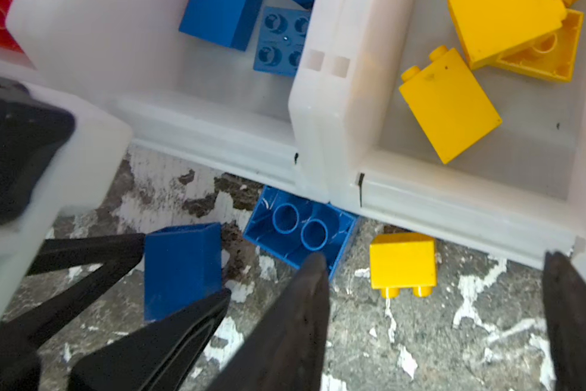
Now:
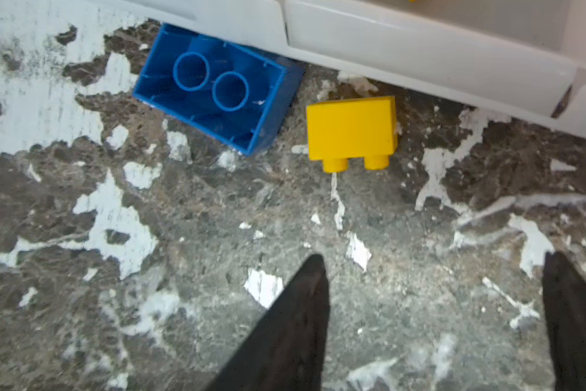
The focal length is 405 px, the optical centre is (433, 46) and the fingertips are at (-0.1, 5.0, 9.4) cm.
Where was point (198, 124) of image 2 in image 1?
[290, 261]
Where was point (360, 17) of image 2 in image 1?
[416, 194]
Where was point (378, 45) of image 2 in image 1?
[428, 211]
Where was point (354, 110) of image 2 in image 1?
[406, 248]
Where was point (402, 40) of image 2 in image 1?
[446, 210]
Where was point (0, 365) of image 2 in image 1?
out of view
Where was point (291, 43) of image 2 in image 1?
[363, 205]
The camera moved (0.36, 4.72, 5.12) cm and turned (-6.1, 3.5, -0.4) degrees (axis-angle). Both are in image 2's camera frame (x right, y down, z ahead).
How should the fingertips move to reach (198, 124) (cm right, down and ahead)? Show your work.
In image 1: (290, 261)
Lens distortion: small, but non-square pixels can throw off triangulation
Depth ≈ 14.1 cm
Right of the camera = (x - centre x) * depth / focal length = (198 - 433) * 14.1 / 405 = -8.2 cm
Down from the camera = (y - centre y) * depth / focal length = (124 - 46) * 14.1 / 405 = 2.7 cm
From the fingertips = (right, down, depth) - fingertips = (-8.2, 2.7, 14.1) - (-0.1, 5.0, 9.4) = (-8.1, -2.3, 4.7) cm
Would closing now pinch that exact spot? no
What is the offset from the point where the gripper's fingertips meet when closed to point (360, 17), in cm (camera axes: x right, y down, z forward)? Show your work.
In image 1: (416, 194)
Lens distortion: small, but non-square pixels can throw off triangulation
Depth ≈ 11.9 cm
Right of the camera = (x - centre x) * depth / focal length = (360 - 433) * 11.9 / 405 = -2.1 cm
Down from the camera = (y - centre y) * depth / focal length = (17 - 46) * 11.9 / 405 = -0.9 cm
From the fingertips = (right, down, depth) - fingertips = (-2.1, -0.9, 11.9) - (-0.1, 5.0, 9.4) = (-2.0, -5.9, 2.5) cm
Would closing now pinch that exact spot? no
